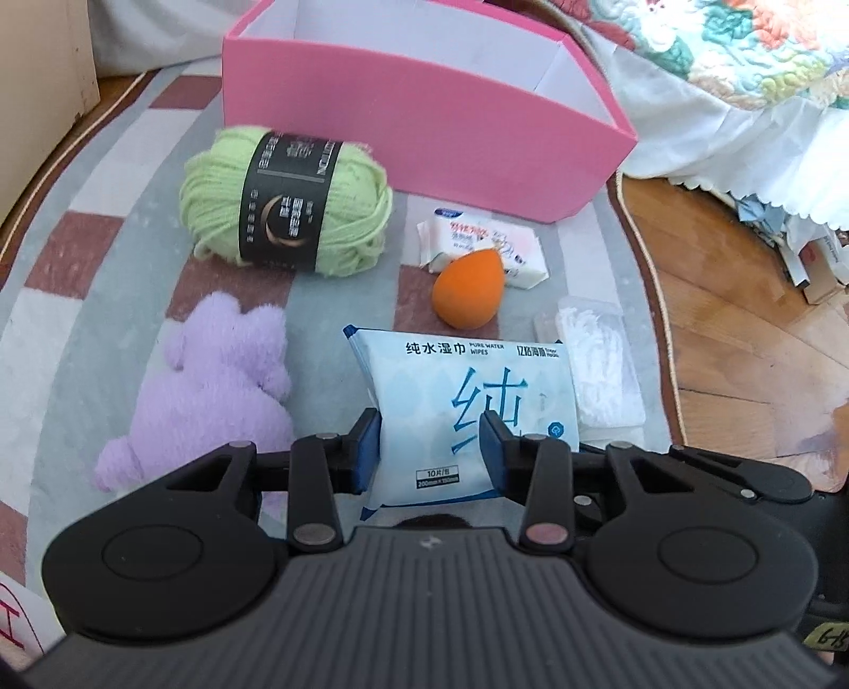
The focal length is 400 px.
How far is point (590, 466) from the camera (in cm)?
9.0
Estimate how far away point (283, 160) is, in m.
0.172
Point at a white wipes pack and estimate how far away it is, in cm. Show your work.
Pixel: (431, 386)
Edge pixels: (456, 338), (474, 497)
Apparent span = sqrt((474 - 456)^2 + (497 - 338)^2) = 160 px
Physical span: about 6.7 cm
Distance = focal length * physical span / apparent span = 400 * 6.7 / 160 = 16.8 cm
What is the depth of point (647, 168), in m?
0.421
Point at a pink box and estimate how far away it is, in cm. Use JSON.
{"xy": [470, 120], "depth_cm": 22.7}
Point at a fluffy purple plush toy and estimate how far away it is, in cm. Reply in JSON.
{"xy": [219, 393], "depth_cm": 15.1}
